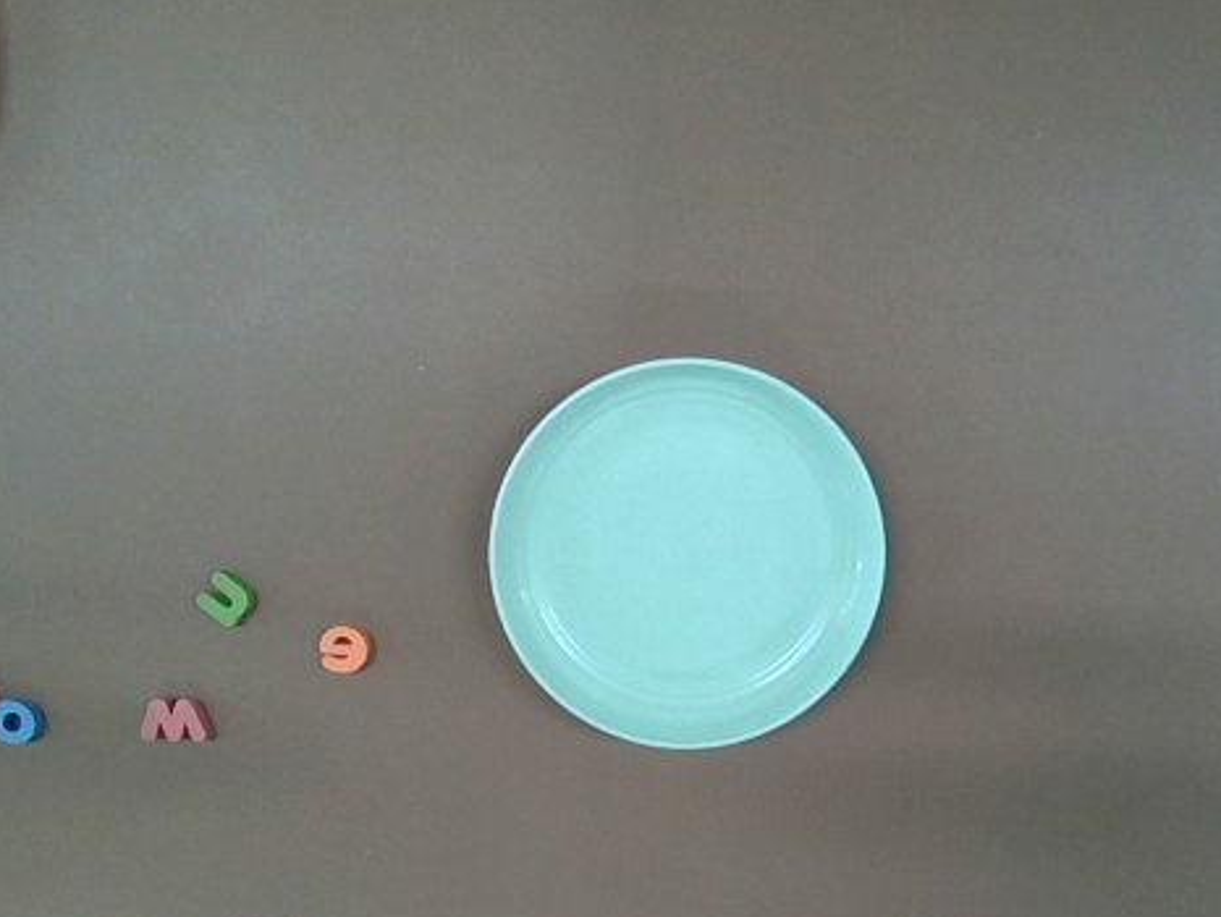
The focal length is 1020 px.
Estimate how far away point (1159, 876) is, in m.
0.564
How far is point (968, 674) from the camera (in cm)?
54.4
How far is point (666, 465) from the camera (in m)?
0.520
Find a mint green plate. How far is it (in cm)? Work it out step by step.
Location: (687, 520)
Opposite edges: (491, 554), (884, 554)
Apparent size = 884 − 491 = 393 px
Real size ≈ 19.8 cm
Depth = focal length × real size / apparent size = 1020 × 19.8 / 393 = 51.4 cm
